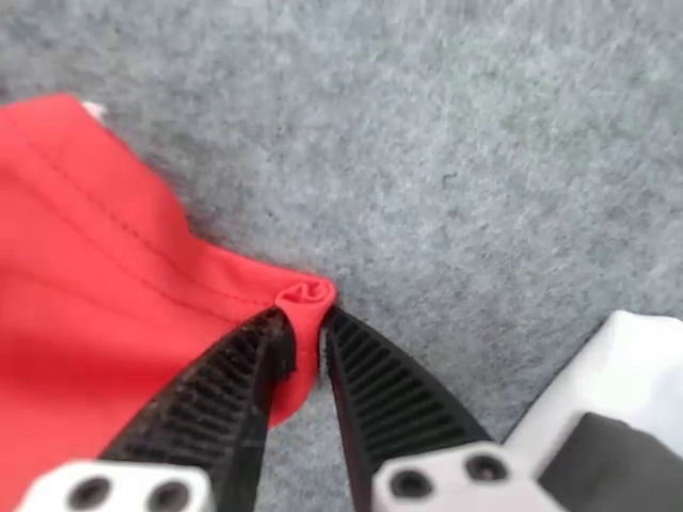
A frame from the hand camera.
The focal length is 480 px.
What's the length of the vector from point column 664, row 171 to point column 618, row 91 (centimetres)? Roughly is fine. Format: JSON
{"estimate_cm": 2}

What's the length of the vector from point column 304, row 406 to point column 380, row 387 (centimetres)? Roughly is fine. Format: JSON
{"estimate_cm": 4}

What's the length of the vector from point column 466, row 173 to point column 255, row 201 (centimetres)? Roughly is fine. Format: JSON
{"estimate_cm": 5}

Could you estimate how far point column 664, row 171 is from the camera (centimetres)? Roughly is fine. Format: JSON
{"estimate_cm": 12}

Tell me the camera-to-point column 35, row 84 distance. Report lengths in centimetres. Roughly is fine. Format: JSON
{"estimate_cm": 10}

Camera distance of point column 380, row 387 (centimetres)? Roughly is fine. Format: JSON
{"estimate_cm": 9}

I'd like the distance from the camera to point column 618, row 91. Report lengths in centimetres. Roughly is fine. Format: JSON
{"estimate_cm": 11}

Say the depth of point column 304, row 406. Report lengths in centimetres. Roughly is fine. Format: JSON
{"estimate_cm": 13}

